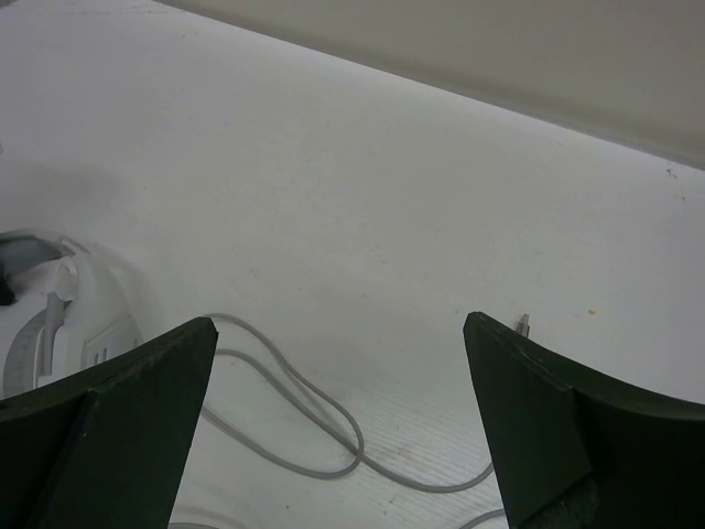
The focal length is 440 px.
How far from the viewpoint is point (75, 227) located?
0.44 metres

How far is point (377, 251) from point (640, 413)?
37.8cm

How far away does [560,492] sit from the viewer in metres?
0.08

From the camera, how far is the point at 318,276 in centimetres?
41.9

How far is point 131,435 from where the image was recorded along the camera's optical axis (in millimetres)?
94

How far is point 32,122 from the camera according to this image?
0.53 meters

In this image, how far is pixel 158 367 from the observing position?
4.21 inches

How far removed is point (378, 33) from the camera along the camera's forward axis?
60.3 cm

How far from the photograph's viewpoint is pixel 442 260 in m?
0.44

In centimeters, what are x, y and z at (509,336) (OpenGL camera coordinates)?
(4.2, -1.9, -11.7)

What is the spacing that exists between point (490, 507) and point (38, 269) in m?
0.45

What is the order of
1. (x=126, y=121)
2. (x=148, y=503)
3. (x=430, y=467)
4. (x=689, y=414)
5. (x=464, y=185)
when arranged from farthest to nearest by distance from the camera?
(x=126, y=121), (x=464, y=185), (x=430, y=467), (x=148, y=503), (x=689, y=414)

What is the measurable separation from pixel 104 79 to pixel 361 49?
14.13 inches

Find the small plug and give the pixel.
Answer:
(523, 325)

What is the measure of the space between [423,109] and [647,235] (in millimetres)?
304

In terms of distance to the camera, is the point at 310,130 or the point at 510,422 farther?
the point at 310,130

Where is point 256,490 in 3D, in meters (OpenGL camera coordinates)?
(-0.071, -0.162, -0.313)

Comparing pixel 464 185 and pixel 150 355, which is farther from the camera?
pixel 464 185
